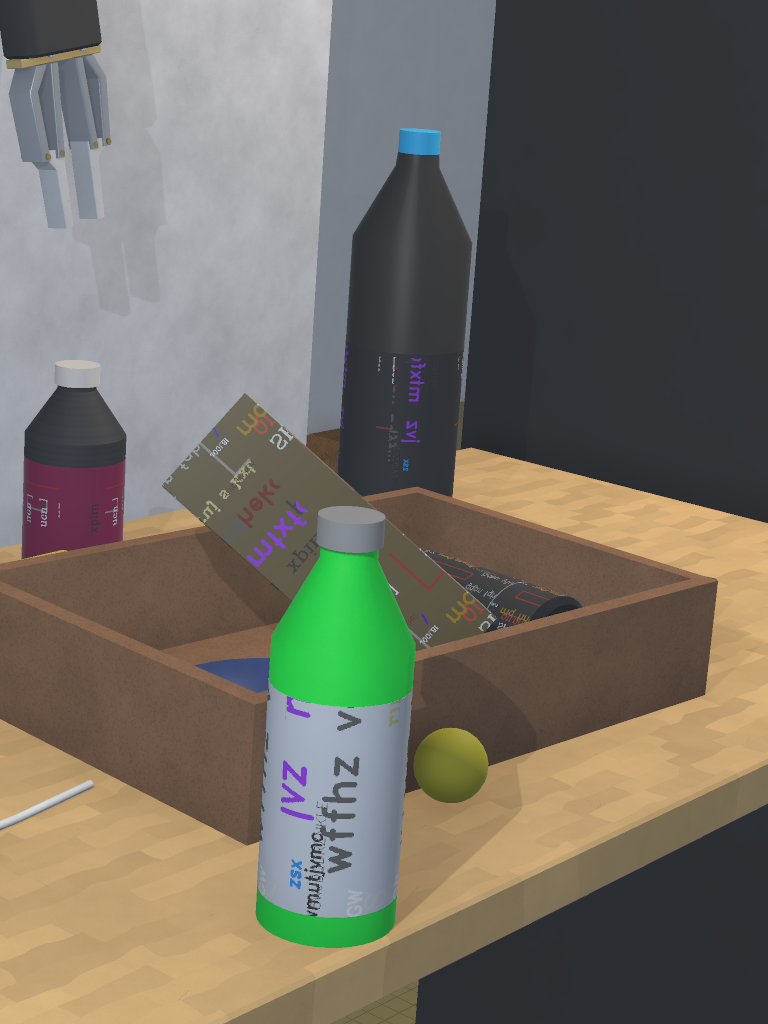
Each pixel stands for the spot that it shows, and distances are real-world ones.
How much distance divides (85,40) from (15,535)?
0.494 m

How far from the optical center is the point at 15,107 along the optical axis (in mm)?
1469

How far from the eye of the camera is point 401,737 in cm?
93.4

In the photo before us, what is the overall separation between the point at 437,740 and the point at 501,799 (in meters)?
0.054

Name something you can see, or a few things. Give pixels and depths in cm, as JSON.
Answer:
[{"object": "ball", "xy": [450, 765], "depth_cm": 109.1}]

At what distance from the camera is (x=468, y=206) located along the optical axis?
5982mm

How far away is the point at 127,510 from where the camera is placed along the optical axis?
1.912 m

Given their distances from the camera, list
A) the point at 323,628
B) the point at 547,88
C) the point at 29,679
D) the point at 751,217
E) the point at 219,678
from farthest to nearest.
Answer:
the point at 547,88, the point at 751,217, the point at 29,679, the point at 219,678, the point at 323,628

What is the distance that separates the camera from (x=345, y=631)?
2.985 feet

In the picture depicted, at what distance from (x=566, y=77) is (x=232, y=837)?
3.084 feet

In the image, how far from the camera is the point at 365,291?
151.0cm

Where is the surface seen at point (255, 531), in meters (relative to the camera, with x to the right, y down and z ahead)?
(-0.072, 0.011, 1.165)

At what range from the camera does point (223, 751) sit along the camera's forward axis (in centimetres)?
104.5

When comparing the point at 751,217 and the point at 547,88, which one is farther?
the point at 547,88

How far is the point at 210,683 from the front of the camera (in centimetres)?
104.8

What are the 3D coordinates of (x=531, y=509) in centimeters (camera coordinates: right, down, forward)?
(12.1, -0.2, 171.7)

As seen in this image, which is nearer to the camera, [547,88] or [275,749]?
[275,749]

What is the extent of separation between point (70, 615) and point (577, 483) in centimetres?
76.2
